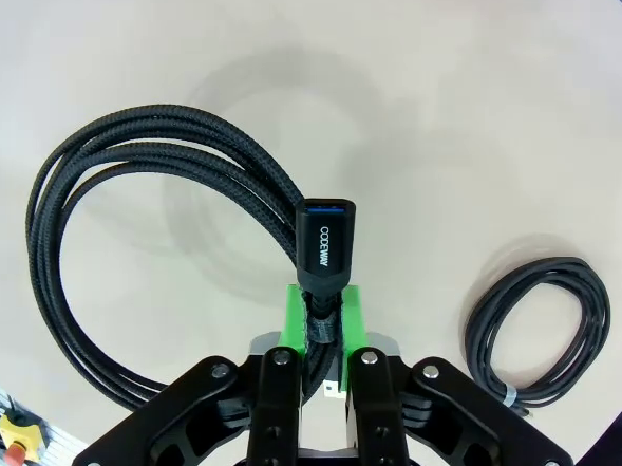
camera depth of the spot at pixel (x=513, y=354):
267 mm
camera depth of the spot at pixel (x=318, y=448):
296 mm
camera depth of the spot at pixel (x=561, y=74):
207 mm
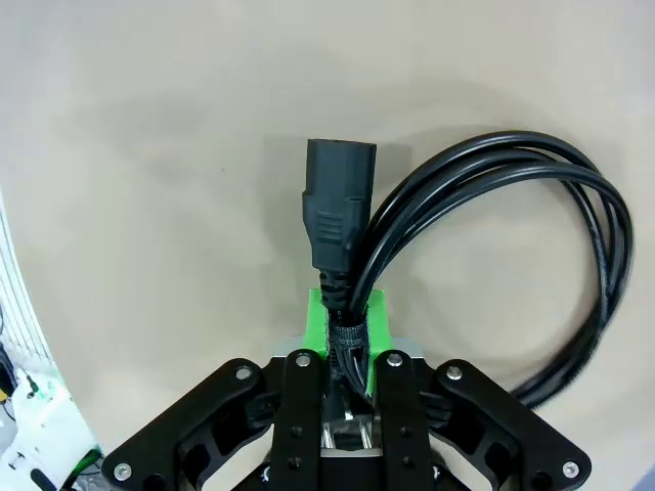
camera depth of the plug seen at (x=340, y=205):
116 mm
camera depth of the spot at pixel (x=513, y=121):
135 mm
camera depth of the spot at pixel (x=100, y=126):
160 mm
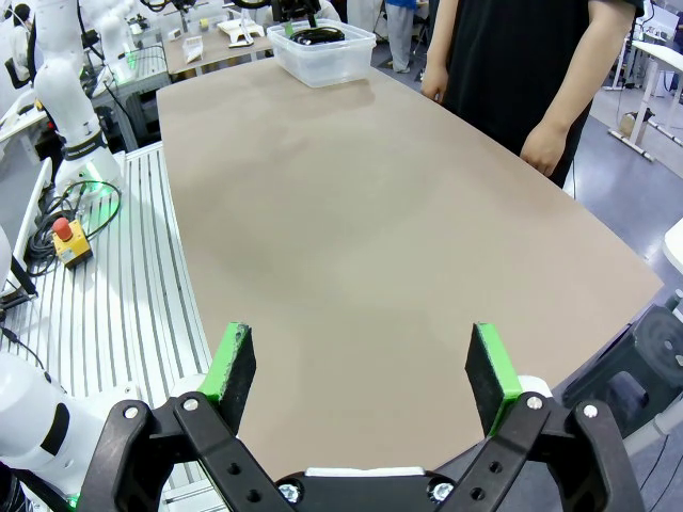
camera depth of the emergency stop button seen at (x=70, y=238):
689 mm
camera depth of the bare tan table seen at (x=404, y=234):
521 mm
camera depth of the bin seen at (x=322, y=49):
806 mm
